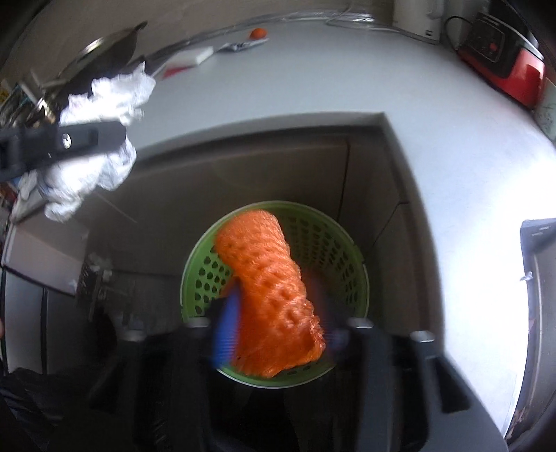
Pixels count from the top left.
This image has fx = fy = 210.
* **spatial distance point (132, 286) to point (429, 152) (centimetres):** 135.6
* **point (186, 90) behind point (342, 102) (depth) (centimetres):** 8.0
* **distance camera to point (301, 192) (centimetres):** 31.5
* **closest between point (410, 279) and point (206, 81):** point (410, 279)
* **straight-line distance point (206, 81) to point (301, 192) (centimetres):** 23.4
